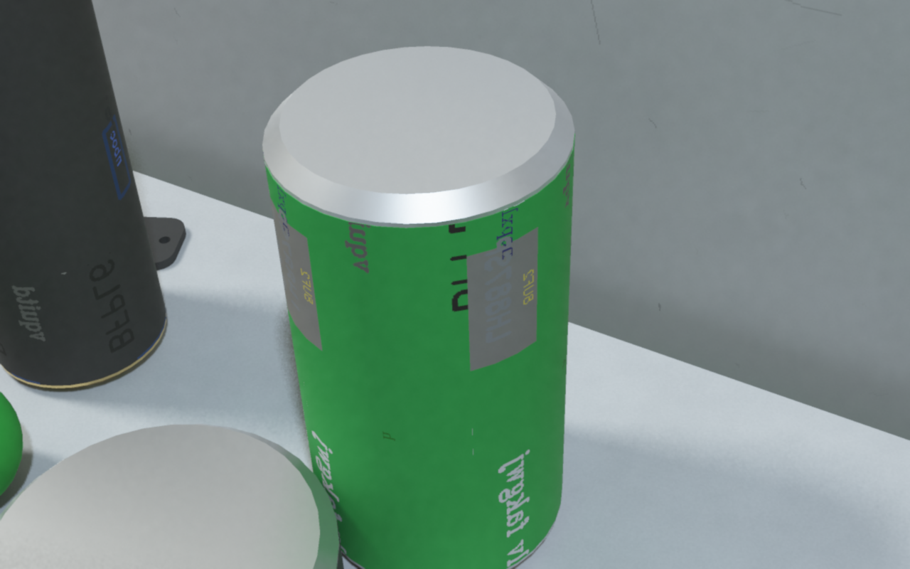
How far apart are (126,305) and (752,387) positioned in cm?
18.7

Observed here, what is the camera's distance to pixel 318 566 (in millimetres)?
278

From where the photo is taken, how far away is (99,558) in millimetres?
280

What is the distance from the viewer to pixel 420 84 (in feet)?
0.879

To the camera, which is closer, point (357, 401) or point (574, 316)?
point (357, 401)

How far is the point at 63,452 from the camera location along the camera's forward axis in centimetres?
35.4

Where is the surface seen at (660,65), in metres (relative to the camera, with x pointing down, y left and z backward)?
(-0.060, -0.057, -0.339)

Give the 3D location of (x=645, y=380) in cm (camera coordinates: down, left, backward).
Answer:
(2.9, -5.7, -36.9)

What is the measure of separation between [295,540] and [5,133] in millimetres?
128

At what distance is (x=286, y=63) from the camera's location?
1.359 ft

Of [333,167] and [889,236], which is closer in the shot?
[333,167]

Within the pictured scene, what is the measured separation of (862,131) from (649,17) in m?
0.064

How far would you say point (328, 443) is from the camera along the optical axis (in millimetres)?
291

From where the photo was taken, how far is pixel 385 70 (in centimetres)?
27.3

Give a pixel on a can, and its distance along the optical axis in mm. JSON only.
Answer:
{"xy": [429, 299], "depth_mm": 248}

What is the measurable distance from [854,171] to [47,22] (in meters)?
0.211

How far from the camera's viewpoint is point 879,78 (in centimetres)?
30.8

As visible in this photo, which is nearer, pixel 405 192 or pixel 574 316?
pixel 405 192
